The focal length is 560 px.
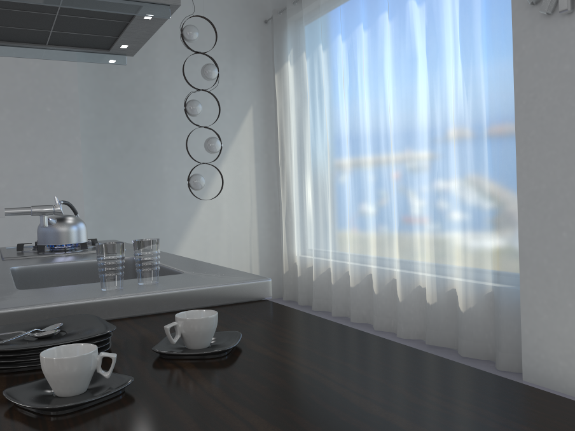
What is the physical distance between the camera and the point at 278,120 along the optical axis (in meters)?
6.00

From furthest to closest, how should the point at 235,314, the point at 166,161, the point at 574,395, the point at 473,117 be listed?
1. the point at 166,161
2. the point at 473,117
3. the point at 574,395
4. the point at 235,314

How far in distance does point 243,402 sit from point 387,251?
387 cm

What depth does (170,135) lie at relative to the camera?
18.8 feet

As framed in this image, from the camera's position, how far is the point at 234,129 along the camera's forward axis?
6.06 metres

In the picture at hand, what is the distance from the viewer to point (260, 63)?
6196mm

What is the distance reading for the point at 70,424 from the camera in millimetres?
705

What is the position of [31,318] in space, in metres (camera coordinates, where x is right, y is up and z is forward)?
(-0.57, -0.23, 1.25)

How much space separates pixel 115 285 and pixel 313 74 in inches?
169

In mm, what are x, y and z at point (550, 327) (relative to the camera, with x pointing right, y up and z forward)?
(1455, -621, 3140)

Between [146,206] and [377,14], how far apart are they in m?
2.84

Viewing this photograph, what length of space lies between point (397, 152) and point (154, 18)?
219 cm

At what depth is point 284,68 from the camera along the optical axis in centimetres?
591

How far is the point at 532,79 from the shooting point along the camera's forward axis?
315 centimetres

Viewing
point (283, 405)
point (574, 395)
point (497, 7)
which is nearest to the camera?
point (283, 405)

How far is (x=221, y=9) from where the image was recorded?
598 cm

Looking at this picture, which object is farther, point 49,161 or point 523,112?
point 49,161

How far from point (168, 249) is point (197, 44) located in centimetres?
215

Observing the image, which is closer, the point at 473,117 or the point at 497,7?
the point at 497,7

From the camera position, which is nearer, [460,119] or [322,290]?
[460,119]

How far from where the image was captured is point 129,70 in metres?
5.54

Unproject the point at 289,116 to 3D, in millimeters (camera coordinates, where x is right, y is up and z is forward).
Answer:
(23, 1033, 5883)

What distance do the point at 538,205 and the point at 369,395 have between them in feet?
8.99
